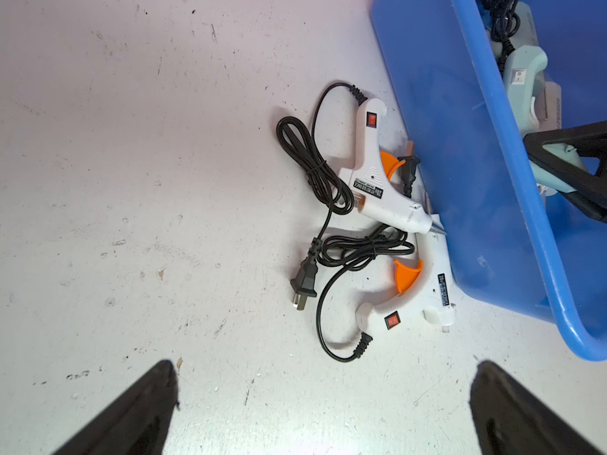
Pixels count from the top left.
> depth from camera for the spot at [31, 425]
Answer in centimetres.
20.7
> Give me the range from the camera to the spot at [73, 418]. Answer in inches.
8.4
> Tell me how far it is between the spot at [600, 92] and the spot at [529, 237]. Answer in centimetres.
31.3
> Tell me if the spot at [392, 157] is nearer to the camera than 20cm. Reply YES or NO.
NO
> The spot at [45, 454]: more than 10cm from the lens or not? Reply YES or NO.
YES
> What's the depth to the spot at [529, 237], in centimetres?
21.5
